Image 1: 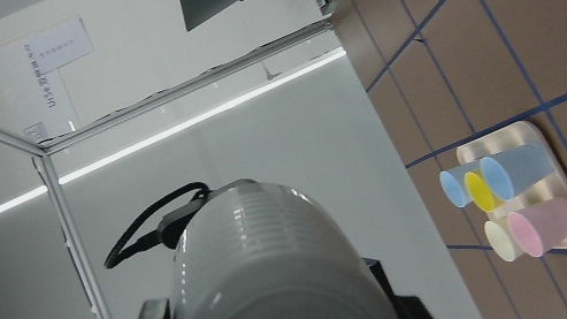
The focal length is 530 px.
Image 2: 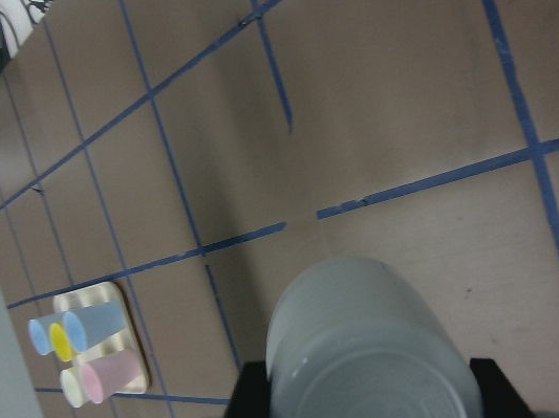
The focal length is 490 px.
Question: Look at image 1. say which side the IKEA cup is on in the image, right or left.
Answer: right

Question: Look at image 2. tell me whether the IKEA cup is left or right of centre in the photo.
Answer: left

